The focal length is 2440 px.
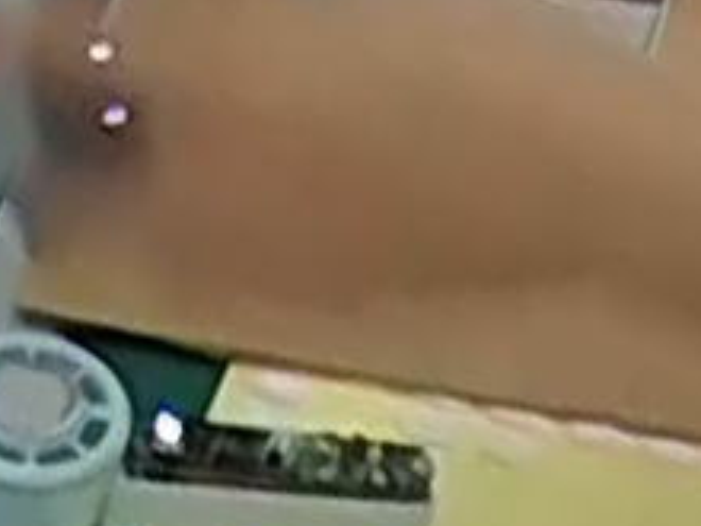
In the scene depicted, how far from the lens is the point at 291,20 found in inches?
35.47

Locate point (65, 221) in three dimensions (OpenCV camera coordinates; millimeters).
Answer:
(-59, -9, 500)

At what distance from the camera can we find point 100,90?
1.548ft

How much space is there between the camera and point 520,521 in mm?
756

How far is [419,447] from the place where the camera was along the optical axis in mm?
744

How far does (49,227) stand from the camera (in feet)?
1.65

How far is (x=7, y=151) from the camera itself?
0.50 meters

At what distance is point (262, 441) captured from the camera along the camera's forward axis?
72.0 centimetres

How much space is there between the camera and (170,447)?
0.70 meters

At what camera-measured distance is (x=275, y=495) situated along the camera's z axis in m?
0.72

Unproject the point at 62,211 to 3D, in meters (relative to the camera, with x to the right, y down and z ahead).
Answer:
(-0.059, -0.010, 0.497)

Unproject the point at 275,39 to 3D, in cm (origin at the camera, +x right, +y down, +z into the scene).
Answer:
(-2.8, -8.3, 91.4)
